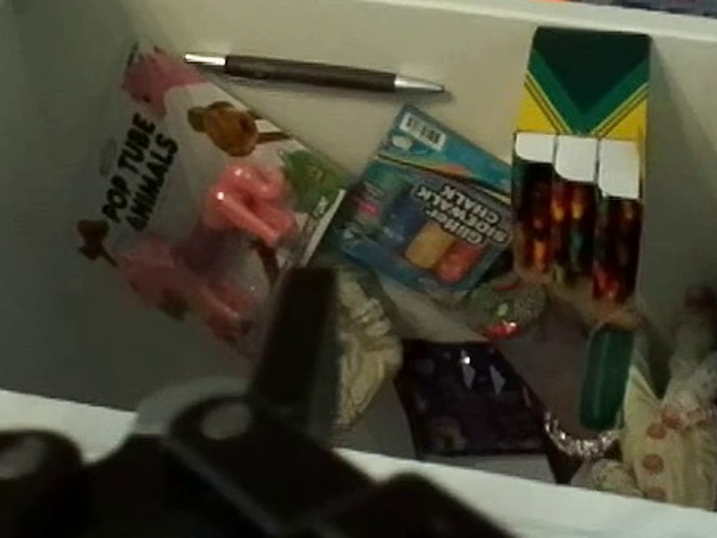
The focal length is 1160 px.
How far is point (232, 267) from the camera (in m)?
0.666
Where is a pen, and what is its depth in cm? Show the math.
Position in the image: (267, 70)
Edge pixels: (187, 62), (443, 87)
Span in pixels = sqrt((443 - 187)^2 + (87 - 62)^2) = 257 px
True span: about 13.7 cm
Depth = focal length * true span / span in pixels = 1160 * 13.7 / 257 = 61.8 cm
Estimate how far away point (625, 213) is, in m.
0.480
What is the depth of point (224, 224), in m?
0.636
